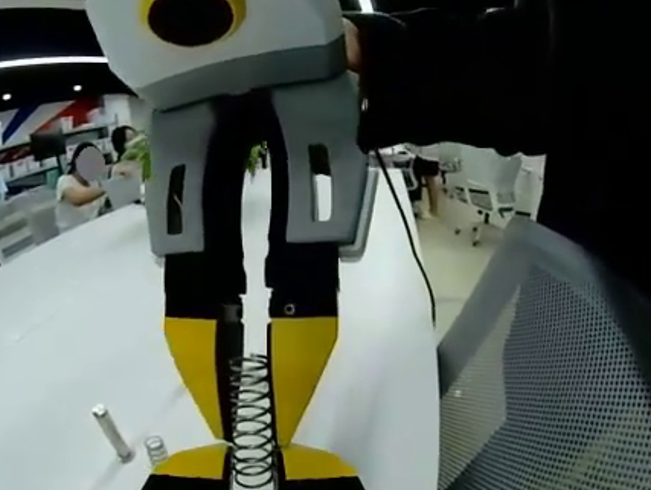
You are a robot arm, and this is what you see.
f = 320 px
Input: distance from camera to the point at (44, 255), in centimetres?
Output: 69.8 cm
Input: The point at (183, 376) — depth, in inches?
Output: 3.8 in
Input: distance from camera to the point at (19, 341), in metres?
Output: 0.309 m
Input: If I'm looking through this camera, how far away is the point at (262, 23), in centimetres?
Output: 7.7 cm
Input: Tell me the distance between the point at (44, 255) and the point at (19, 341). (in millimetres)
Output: 549 mm
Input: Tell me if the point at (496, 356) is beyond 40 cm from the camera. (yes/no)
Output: No
